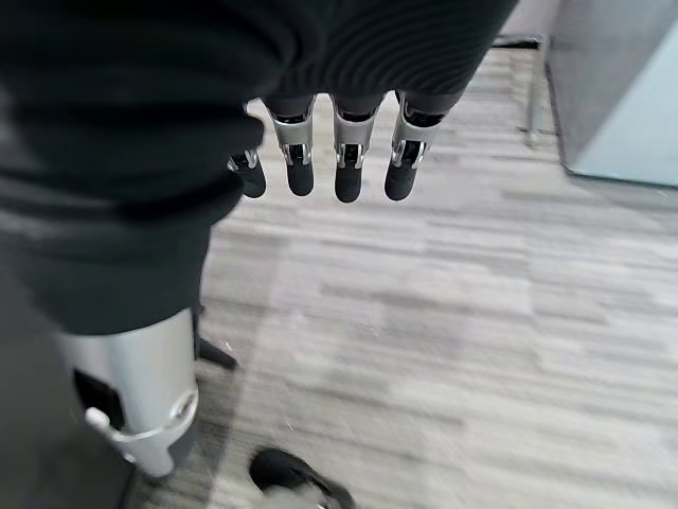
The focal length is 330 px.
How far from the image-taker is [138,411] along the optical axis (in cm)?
7.7

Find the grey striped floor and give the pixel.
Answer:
[477,349]

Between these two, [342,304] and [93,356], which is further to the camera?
[342,304]

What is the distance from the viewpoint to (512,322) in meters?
0.639

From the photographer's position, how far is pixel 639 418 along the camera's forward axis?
0.544 meters

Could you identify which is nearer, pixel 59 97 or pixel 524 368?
pixel 59 97

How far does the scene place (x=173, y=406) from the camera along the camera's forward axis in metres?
0.083

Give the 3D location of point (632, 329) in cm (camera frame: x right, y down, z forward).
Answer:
(55.9, 10.7, 60.6)

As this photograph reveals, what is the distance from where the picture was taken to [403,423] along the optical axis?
1.916 feet

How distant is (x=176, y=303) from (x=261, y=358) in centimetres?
62.2

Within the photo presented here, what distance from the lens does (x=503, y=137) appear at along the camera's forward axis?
847 millimetres

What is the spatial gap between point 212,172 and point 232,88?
15 mm

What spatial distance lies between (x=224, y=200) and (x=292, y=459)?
610mm

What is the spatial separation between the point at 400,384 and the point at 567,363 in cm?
29.3

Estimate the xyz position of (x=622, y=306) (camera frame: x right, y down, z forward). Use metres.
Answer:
(0.557, 0.069, 0.627)

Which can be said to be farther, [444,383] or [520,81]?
[520,81]

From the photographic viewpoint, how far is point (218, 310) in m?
0.721

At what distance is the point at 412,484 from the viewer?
544 mm
